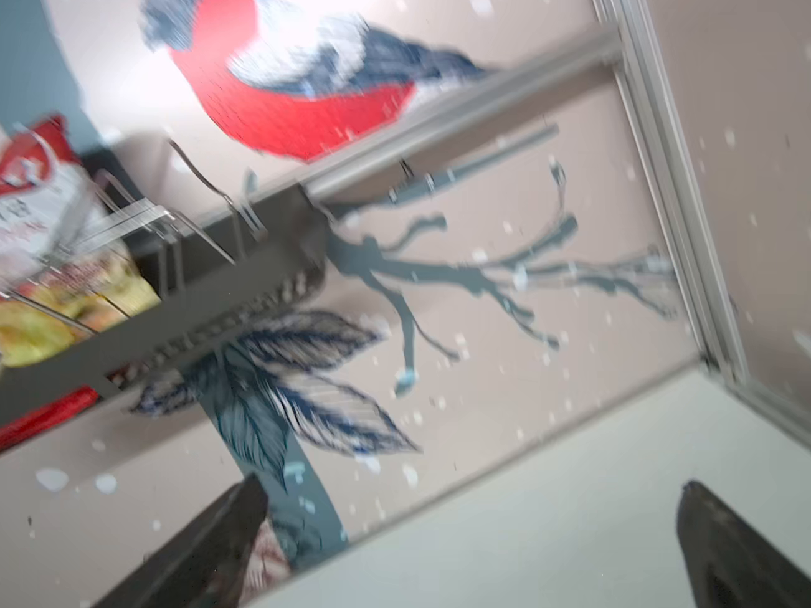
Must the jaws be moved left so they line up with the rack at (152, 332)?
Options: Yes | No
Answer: Yes
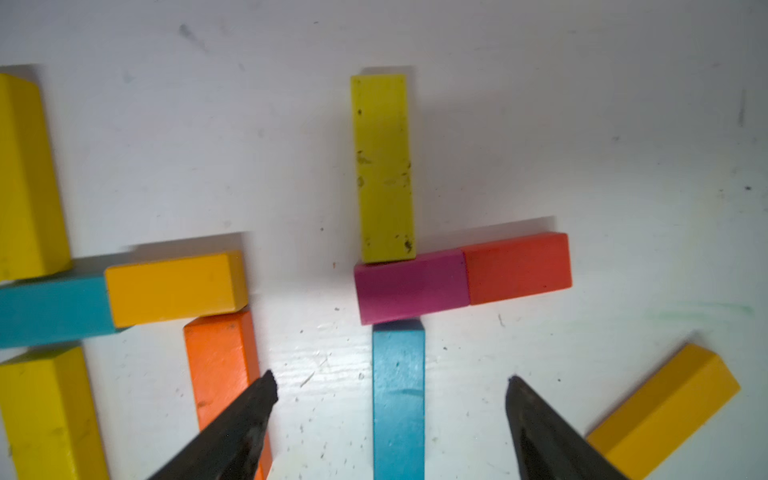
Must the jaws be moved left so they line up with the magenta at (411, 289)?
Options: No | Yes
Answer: No
